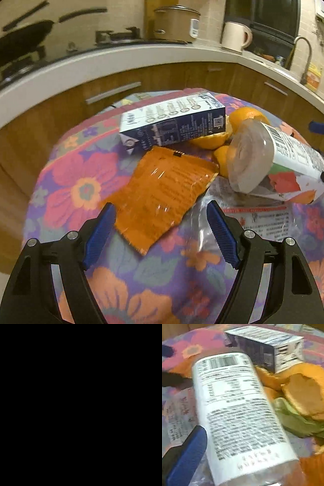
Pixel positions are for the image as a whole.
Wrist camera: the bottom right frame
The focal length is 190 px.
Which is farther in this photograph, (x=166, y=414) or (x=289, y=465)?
(x=166, y=414)

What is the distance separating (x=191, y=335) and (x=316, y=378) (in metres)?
0.310

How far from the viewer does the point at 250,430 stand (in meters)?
0.124

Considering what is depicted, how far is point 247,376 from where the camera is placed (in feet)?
0.527

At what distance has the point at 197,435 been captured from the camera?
0.110m

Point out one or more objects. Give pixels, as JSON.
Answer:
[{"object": "clear labelled bottle", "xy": [244, 413]}]

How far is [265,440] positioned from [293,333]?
1.033ft

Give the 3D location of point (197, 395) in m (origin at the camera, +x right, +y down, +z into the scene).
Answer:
(-0.040, -0.008, 0.158)

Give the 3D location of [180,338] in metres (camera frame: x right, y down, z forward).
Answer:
(-0.146, -0.141, 0.381)

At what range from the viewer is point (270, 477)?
11.0cm

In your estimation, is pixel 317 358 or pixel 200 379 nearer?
pixel 200 379

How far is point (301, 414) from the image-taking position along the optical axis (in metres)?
0.199

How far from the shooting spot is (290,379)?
7.73 inches

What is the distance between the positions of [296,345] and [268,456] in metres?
0.169

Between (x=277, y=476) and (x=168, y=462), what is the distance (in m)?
0.066

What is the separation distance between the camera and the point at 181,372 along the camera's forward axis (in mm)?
289

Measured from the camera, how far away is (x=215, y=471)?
117 millimetres

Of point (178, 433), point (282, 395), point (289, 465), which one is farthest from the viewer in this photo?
point (282, 395)
